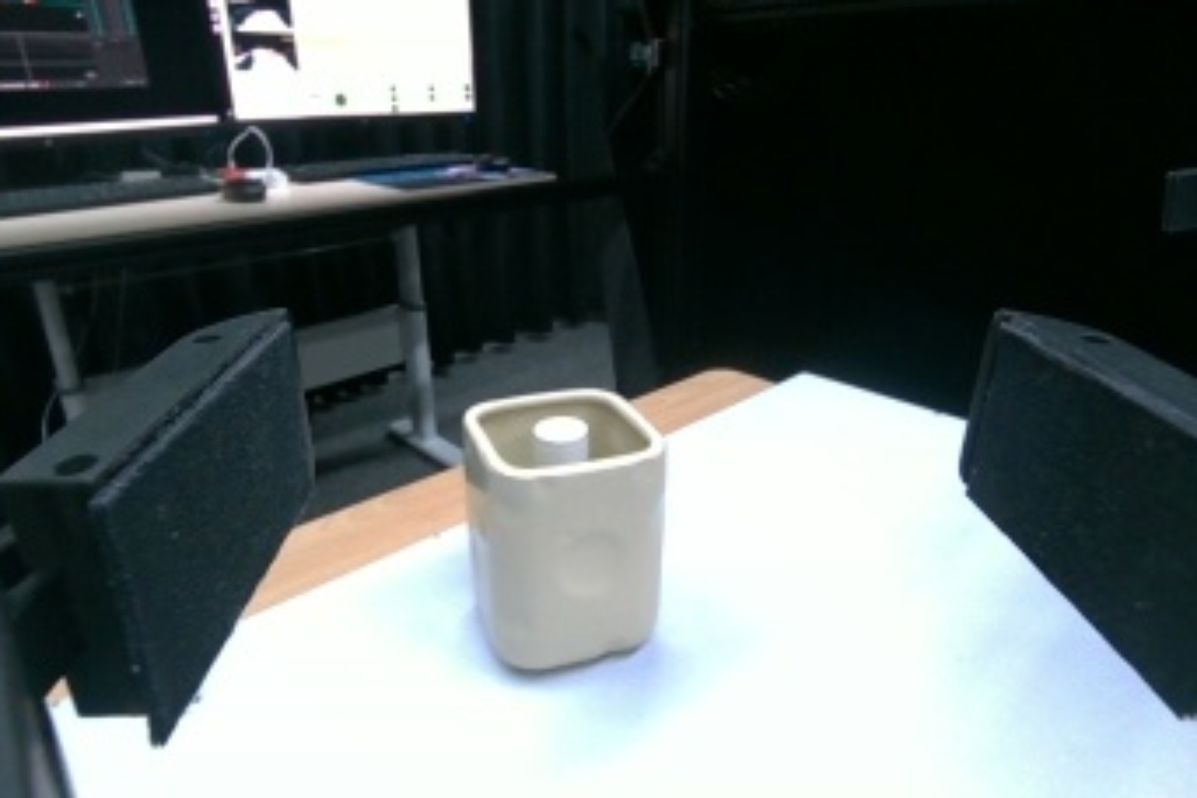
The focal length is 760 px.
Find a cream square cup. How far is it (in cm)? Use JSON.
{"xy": [561, 519], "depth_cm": 31.8}
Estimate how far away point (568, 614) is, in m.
0.339
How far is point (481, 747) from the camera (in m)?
0.317
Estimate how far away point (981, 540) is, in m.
0.451
